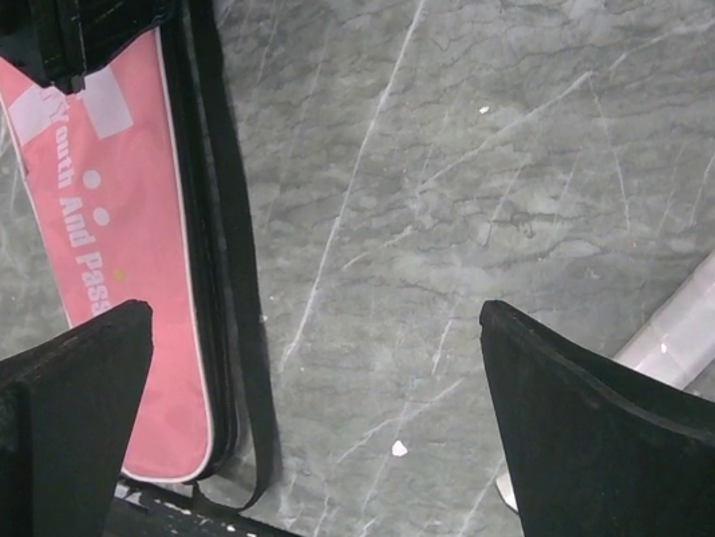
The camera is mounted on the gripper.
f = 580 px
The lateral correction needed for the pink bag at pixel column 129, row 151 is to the left.
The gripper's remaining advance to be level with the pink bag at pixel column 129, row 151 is 7 in.
